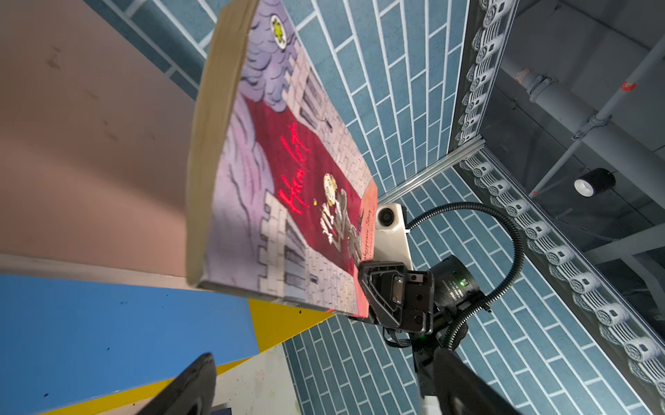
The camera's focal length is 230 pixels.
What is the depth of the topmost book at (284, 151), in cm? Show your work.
True size ≈ 12.7 cm
Opposite edges: (274, 300), (293, 27)
Size in pixels = √((293 − 274)² + (300 − 27)²) = 274 px
Distance = focal length × true size / size in pixels = 230 × 12.7 / 274 = 10.7 cm
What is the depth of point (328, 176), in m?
0.16
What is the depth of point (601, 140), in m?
1.62
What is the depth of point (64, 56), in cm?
13.3
